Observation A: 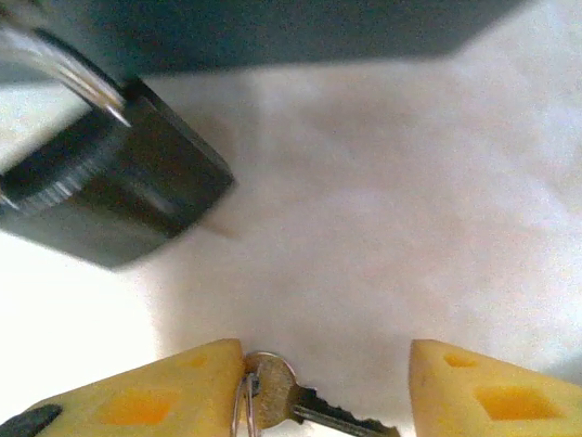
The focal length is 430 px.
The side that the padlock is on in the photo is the left.
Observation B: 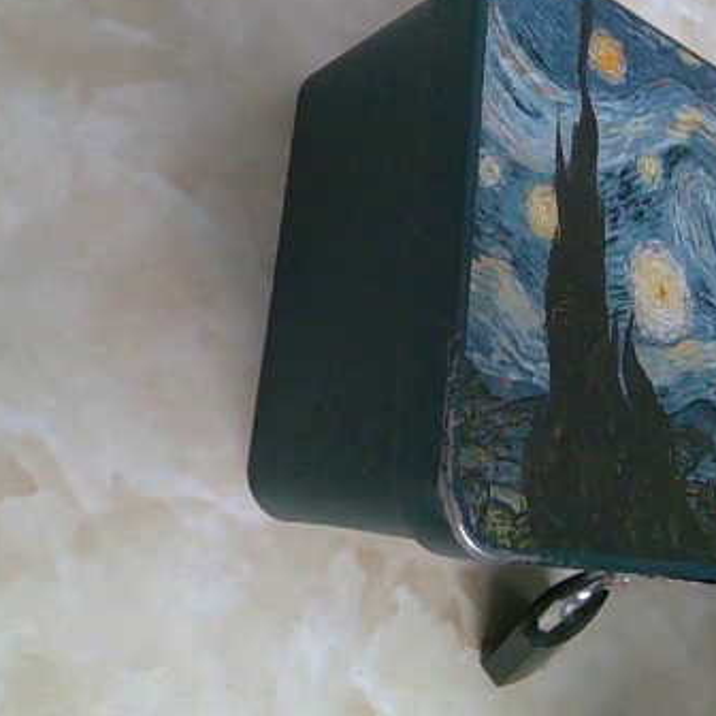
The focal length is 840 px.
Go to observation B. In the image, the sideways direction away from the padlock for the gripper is left.
